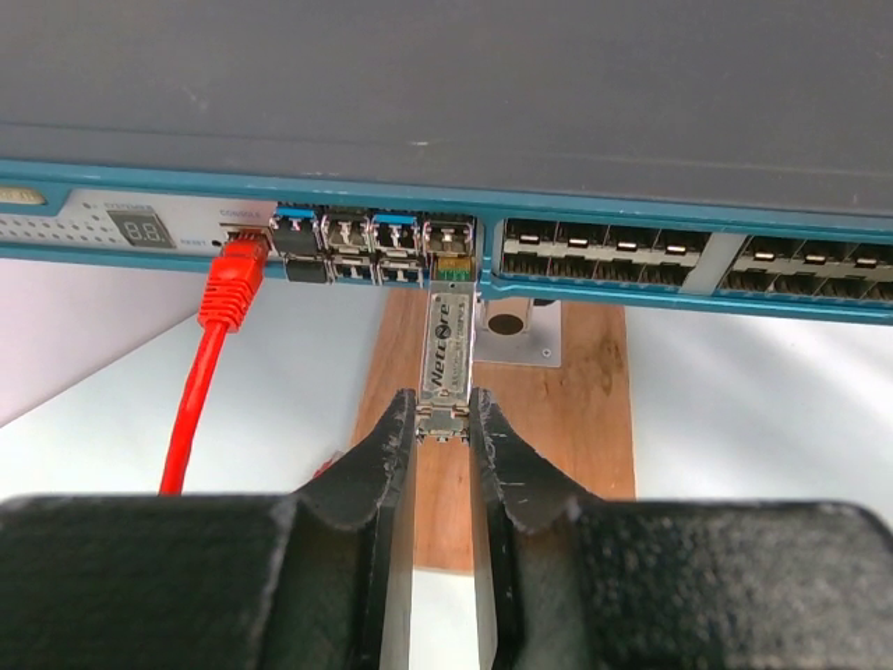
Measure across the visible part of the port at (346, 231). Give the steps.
True span ≈ 1.3 cm
Opposite edges: (346, 208), (346, 253)
Span in the image = 253 - 208 = 45 px
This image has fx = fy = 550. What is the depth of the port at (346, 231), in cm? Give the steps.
Depth = focal length * true span / span in the image = 550 * 1.3 / 45 = 15.9 cm
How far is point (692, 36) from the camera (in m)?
0.189
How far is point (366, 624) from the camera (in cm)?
6.2
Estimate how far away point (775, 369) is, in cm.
46.5
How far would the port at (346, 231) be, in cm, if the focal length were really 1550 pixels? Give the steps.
Depth = focal length * true span / span in the image = 1550 * 1.3 / 45 = 44.8 cm
